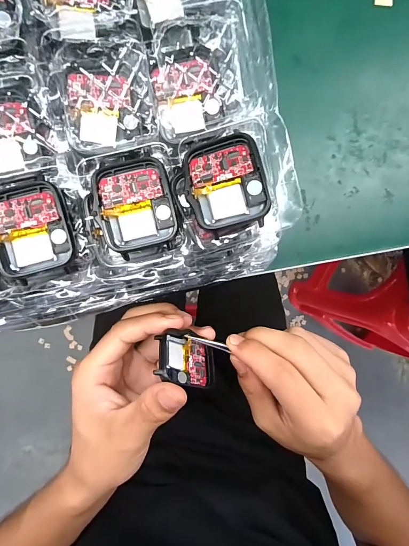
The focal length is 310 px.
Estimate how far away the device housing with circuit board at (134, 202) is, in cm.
15.5
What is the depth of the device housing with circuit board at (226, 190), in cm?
15.0
